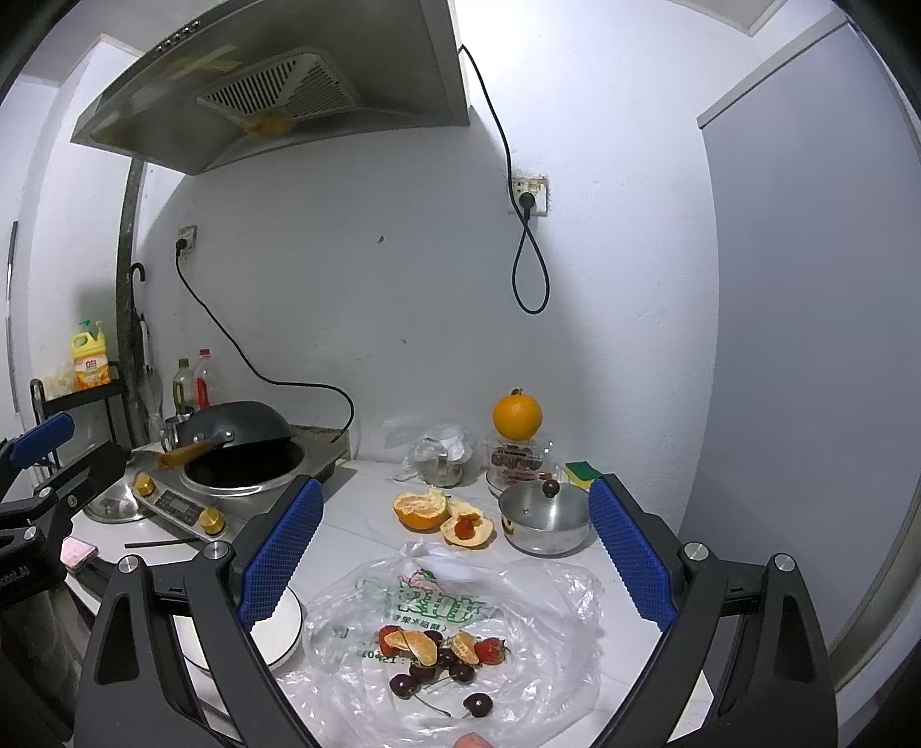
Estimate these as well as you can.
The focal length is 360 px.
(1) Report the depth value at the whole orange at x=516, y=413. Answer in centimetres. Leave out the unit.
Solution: 65.0
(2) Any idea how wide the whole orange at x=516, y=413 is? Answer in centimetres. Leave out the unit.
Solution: 9.2
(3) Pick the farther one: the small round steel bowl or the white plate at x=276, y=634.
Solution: small round steel bowl
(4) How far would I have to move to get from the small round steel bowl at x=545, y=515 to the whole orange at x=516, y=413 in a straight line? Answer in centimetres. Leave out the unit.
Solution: 19.9
